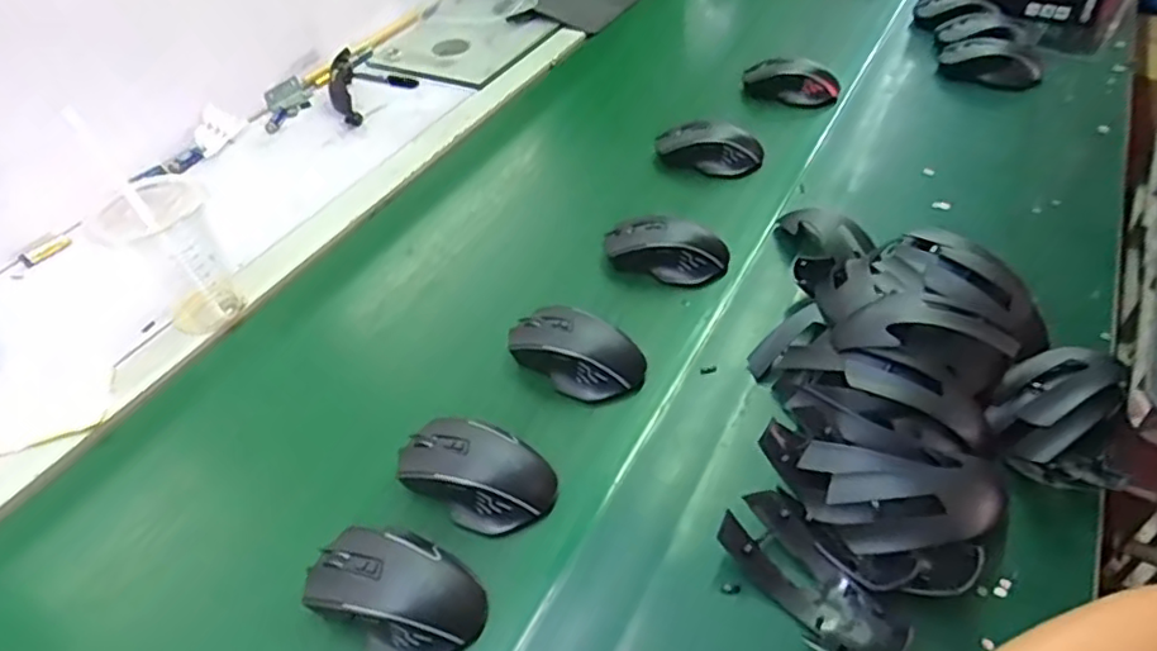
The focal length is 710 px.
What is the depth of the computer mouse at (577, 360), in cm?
59.8
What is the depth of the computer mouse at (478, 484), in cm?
51.9
